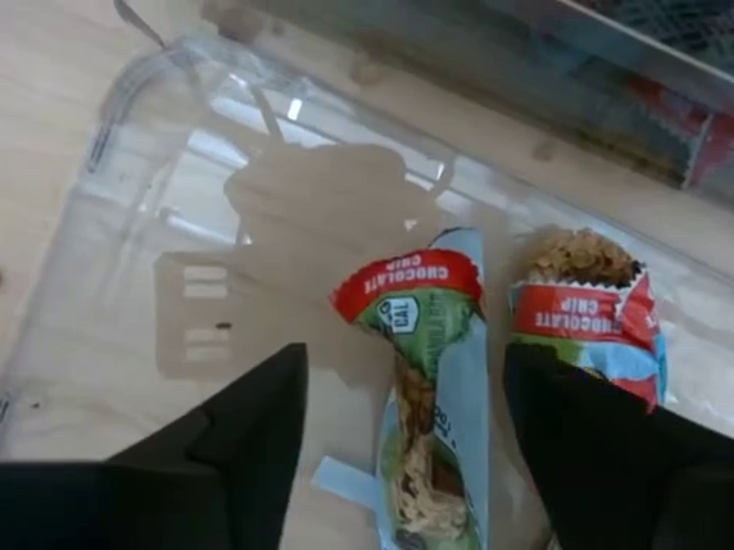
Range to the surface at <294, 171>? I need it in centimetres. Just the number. 12.1
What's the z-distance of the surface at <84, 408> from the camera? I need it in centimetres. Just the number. 12.7
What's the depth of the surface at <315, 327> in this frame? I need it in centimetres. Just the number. 12.8
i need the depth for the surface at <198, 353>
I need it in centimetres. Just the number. 12.7
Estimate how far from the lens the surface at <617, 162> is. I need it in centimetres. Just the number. 12.5
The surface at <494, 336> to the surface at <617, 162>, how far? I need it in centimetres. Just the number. 5.4
